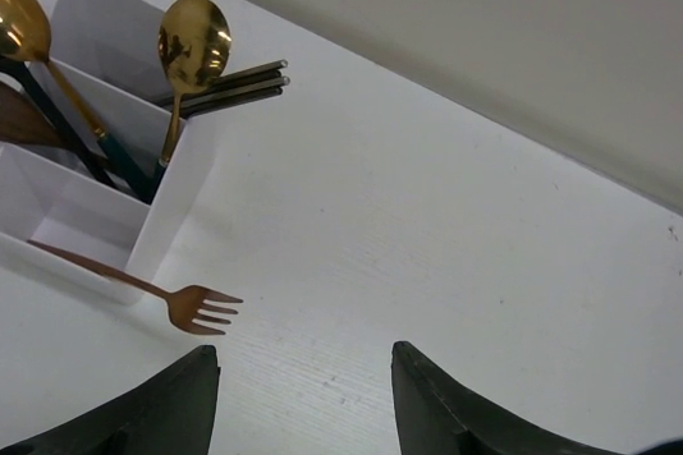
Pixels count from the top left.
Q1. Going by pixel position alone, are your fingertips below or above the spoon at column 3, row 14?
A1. The fingertips appear below the spoon at column 3, row 14 in the camera image.

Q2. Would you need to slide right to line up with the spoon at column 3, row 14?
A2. No

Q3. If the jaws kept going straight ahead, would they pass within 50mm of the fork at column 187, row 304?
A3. No

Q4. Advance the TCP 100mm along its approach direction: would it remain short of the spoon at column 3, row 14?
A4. Yes

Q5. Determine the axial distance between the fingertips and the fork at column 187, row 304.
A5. Something like 89mm.

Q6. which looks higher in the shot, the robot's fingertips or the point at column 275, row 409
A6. In the shot, the robot's fingertips appear higher than the point at column 275, row 409.

